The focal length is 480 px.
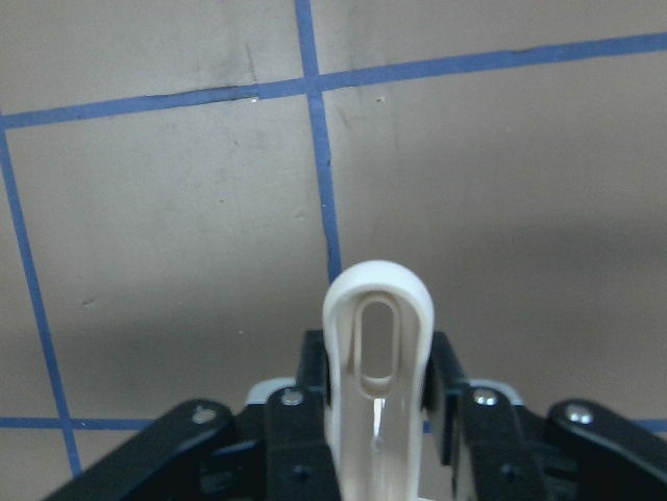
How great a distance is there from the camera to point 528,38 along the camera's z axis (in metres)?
0.282

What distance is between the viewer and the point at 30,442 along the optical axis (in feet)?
1.293

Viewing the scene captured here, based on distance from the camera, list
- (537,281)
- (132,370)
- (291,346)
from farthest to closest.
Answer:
(132,370) > (291,346) > (537,281)

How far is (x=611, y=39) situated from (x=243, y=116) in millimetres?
225

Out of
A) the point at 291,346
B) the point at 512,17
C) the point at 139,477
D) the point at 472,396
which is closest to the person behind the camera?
the point at 139,477

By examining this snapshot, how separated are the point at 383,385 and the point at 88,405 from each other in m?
0.316

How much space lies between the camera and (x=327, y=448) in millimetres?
88

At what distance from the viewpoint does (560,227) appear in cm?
29.9

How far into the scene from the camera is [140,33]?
0.318 meters

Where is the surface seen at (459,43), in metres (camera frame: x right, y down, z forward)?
(0.072, -0.123, 0.288)

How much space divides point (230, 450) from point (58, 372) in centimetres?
34.4

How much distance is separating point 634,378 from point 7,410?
18.52 inches

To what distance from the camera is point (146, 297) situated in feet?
1.158

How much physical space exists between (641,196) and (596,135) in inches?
1.81

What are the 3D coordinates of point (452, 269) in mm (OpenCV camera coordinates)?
(75, 14, 314)

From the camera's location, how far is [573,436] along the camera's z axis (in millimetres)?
100

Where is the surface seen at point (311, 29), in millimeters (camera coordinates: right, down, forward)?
(-17, -136, 300)

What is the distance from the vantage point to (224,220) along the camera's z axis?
332 mm

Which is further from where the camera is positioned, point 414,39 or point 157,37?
point 157,37

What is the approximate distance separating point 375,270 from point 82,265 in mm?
297

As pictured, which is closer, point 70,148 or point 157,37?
point 157,37

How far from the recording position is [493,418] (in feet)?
0.324

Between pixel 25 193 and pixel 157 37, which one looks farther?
pixel 25 193
